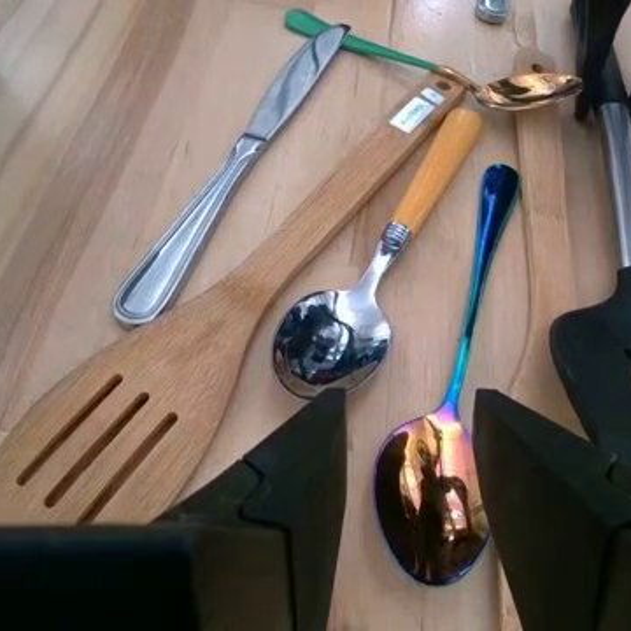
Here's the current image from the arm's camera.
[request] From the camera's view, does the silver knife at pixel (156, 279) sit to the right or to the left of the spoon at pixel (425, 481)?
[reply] Left.
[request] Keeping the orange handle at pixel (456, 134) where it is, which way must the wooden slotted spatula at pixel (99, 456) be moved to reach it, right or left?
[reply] Right.
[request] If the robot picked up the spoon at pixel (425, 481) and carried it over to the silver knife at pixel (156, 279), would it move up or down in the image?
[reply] Up.
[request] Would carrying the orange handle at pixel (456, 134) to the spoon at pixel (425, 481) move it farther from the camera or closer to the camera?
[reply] Closer.
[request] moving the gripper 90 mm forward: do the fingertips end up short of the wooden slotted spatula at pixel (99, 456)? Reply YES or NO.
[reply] NO.
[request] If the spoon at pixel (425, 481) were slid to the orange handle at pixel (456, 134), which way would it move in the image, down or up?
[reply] Up.
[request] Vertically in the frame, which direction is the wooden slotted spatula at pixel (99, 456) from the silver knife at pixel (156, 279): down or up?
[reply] Down.
